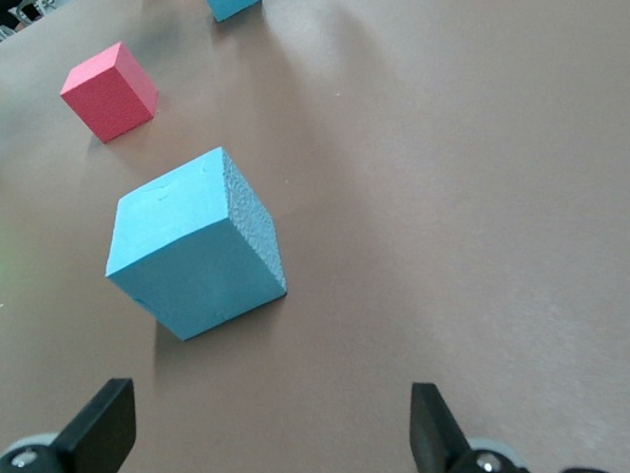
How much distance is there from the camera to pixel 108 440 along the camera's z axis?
131 mm

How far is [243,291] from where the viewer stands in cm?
22.8

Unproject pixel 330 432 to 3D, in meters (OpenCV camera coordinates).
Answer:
(0.006, 0.076, 0.184)

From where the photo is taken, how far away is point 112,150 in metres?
0.434

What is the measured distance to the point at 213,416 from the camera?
209 millimetres

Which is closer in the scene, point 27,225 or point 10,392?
point 10,392

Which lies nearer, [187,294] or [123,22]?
[187,294]

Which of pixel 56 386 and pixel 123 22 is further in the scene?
pixel 123 22

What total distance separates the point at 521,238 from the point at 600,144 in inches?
2.54

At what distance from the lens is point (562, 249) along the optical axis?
0.635 ft

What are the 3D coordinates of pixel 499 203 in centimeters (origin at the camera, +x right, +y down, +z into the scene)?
(8.6, -1.6, 22.1)

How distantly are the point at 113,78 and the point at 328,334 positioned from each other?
0.328m

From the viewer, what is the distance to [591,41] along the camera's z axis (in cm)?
26.7

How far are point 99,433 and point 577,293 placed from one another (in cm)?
16.9

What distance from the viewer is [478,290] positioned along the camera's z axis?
0.647 feet

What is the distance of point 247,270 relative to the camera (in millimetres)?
220

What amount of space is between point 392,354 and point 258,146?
195 mm

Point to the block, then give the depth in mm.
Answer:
[197, 246], 203 mm
